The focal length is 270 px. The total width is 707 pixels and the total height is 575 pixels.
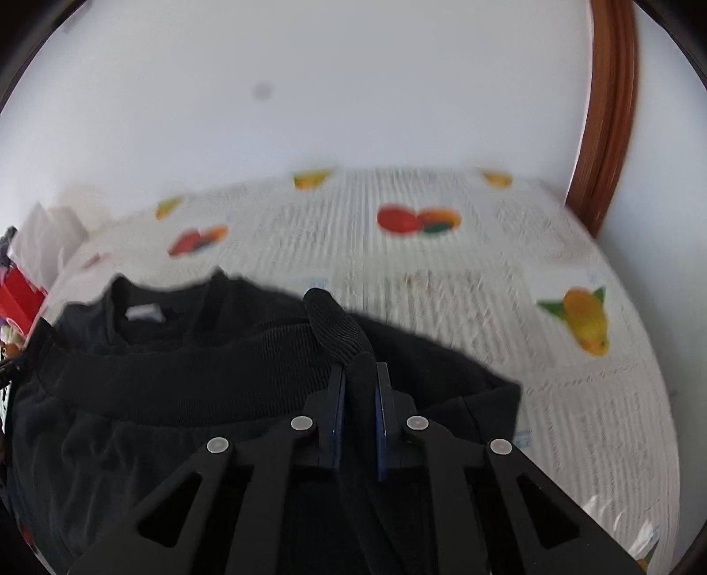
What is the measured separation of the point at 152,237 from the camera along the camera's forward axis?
291mm

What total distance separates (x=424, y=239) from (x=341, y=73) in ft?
0.739

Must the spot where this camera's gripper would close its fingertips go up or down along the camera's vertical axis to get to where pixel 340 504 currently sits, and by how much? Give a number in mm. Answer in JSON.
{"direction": "down", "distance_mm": 55}

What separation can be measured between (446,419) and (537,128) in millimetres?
393

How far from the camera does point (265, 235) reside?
10.04 inches

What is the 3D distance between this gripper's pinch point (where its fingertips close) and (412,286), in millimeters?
91

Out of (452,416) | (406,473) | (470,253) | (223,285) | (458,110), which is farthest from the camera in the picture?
(458,110)

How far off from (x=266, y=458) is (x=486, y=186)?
13.63 inches

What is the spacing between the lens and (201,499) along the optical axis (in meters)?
0.043

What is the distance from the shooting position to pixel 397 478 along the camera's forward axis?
2.51 inches

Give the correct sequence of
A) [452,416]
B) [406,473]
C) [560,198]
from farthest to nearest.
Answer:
[560,198], [452,416], [406,473]

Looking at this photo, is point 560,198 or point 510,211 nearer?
point 510,211

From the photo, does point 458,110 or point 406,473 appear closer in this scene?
point 406,473

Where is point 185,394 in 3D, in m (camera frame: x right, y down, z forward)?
(-0.100, 0.054, 0.128)

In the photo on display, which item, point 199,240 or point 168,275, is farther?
point 199,240

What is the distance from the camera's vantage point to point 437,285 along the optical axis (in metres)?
0.196

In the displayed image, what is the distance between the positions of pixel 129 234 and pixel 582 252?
1.999 ft

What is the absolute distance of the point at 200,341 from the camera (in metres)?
0.147

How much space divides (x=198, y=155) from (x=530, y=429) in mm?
471

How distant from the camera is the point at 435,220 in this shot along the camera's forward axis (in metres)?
0.248

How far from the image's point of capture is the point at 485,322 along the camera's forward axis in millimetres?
172

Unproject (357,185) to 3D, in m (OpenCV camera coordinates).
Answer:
(-0.002, -0.135, 0.300)

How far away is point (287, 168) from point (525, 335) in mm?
340

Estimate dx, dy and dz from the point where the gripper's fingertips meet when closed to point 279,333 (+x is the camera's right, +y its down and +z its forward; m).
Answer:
(-0.043, -0.019, 0.012)

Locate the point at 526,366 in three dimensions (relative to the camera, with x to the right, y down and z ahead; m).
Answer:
(0.108, 0.041, 0.148)

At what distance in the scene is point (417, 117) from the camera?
279 millimetres

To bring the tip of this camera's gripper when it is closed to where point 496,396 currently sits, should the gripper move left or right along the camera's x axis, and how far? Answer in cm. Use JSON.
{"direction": "right", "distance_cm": 6.8}
